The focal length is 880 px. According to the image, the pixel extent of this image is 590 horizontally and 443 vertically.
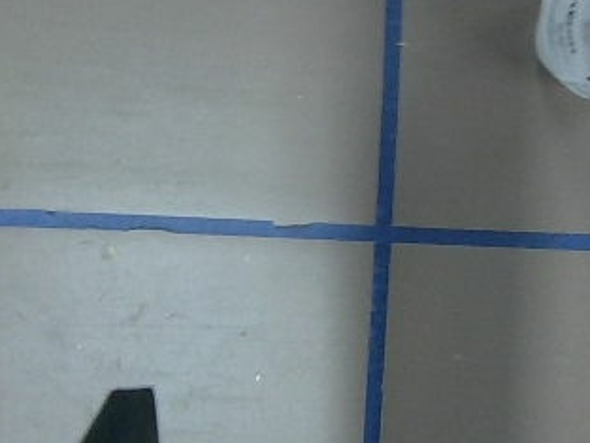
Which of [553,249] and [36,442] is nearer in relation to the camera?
[553,249]

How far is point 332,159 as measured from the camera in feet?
1.64

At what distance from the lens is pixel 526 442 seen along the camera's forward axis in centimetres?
53.5

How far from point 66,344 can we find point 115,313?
3.4cm

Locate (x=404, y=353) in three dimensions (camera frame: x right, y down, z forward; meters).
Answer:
(0.065, 0.078, 0.524)

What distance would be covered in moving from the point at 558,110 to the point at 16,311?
0.33 meters

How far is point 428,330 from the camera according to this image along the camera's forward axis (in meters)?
0.52

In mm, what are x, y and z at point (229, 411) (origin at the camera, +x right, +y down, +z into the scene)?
(-39, 113, 534)

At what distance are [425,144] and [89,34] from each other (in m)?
0.20

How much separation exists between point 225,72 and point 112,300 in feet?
0.48

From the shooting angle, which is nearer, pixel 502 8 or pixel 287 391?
pixel 502 8

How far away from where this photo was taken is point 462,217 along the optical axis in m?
0.50

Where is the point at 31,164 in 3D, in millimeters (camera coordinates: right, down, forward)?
(-147, -32, 503)

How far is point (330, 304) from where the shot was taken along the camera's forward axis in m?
0.52

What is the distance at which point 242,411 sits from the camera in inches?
21.03

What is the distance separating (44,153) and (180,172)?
0.07 meters

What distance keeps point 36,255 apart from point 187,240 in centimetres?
8.6

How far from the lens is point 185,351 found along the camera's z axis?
52.6cm

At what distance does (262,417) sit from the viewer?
0.54 metres

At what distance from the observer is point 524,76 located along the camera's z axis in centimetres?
48.5

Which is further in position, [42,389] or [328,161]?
[42,389]
